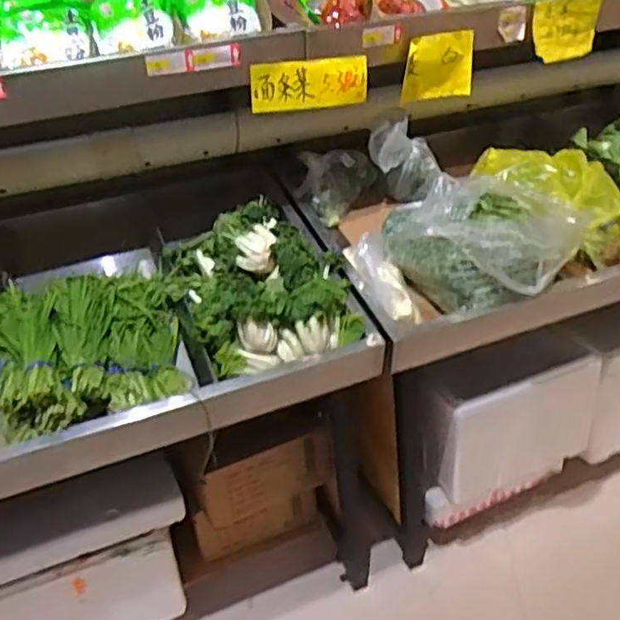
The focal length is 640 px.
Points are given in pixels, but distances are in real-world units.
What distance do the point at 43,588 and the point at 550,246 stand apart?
4.128 ft

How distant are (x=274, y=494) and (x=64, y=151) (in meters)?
0.922

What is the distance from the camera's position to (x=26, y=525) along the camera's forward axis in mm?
1285

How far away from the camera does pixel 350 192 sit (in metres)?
1.580

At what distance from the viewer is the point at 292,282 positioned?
4.135 feet

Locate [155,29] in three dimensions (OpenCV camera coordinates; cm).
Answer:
(-28.1, -50.8, 115.6)

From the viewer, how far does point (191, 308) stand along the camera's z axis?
1281 mm

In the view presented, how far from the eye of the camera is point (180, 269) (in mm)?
1362

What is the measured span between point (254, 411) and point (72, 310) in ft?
1.267

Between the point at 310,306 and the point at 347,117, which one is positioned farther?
the point at 347,117

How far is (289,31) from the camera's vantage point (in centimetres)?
121.2

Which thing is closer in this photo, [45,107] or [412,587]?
[45,107]

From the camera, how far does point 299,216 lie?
4.947 feet

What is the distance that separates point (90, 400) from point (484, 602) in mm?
1065

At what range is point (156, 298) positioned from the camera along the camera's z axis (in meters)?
1.311

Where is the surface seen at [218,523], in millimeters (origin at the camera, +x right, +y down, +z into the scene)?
(-212, 496, 1528)

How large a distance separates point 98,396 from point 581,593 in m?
1.212

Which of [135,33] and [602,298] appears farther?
[602,298]

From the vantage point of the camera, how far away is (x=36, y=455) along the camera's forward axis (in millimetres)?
1104

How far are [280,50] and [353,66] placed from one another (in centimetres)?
16.1

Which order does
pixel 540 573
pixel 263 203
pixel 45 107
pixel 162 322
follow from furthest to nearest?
pixel 540 573, pixel 263 203, pixel 162 322, pixel 45 107

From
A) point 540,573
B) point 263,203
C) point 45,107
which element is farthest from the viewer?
point 540,573

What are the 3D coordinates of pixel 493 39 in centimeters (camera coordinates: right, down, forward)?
(40.3, -59.5, 138.3)
